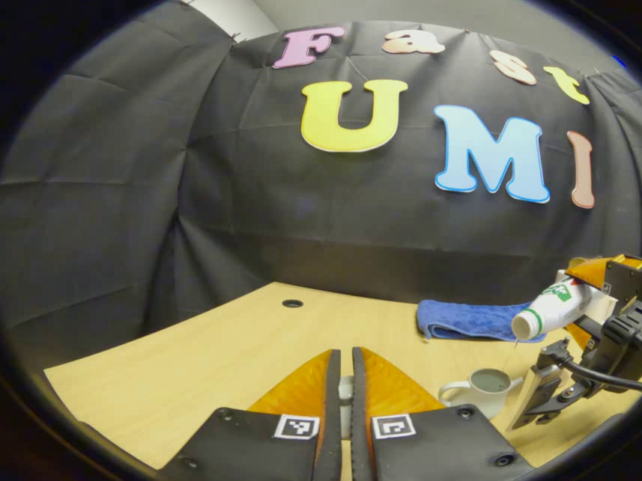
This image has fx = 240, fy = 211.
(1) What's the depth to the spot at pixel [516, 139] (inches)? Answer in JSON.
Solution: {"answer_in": 19.5}
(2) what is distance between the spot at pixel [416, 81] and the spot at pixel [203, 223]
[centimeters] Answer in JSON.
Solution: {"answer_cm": 96.3}
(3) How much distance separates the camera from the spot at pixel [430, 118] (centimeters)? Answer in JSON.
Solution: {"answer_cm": 60.9}
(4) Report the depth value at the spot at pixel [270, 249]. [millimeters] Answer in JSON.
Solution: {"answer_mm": 766}
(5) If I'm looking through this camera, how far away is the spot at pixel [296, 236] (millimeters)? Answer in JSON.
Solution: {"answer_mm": 733}
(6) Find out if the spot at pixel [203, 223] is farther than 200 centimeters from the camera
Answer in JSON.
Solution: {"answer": false}
